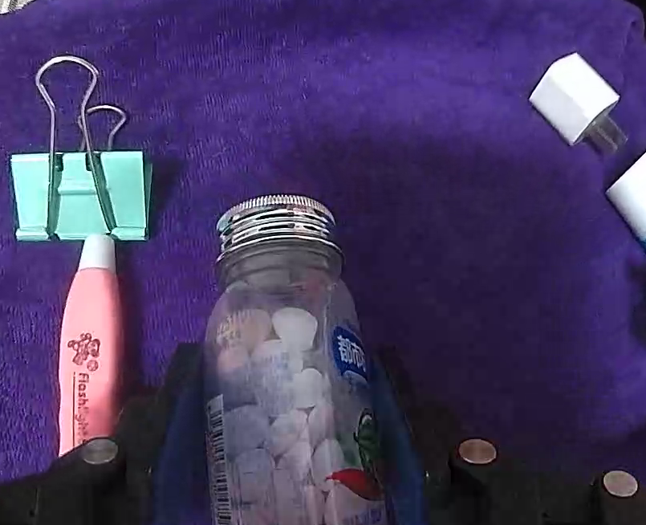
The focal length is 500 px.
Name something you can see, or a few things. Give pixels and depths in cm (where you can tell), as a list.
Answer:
- mint binder clip [79, 197]: 12.8 cm
- purple towel [375, 77]: 18.5 cm
- pink pen [91, 350]: 11.3 cm
- clear candy bottle [287, 382]

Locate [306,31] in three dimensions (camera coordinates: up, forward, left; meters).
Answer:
(0.087, 0.172, 0.005)

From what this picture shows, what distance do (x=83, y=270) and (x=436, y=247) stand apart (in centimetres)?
10.8

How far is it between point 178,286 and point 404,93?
4.49 inches

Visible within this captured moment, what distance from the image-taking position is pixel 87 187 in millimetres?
128

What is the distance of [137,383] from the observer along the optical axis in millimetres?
123

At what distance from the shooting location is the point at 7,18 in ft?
0.42

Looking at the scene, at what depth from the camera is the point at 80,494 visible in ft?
0.21

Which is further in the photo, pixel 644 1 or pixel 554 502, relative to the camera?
pixel 644 1

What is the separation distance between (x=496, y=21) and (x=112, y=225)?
18.2 cm

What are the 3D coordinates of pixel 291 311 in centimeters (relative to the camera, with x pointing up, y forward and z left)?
(-1.0, 9.8, 0.6)

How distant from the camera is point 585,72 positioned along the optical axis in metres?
0.18

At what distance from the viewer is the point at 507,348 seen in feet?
0.49

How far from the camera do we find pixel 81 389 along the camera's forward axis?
10.9 cm

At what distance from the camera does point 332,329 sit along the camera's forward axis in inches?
3.86

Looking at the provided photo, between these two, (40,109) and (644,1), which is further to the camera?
(644,1)

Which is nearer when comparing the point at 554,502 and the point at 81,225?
the point at 554,502

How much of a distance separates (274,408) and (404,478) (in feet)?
0.09
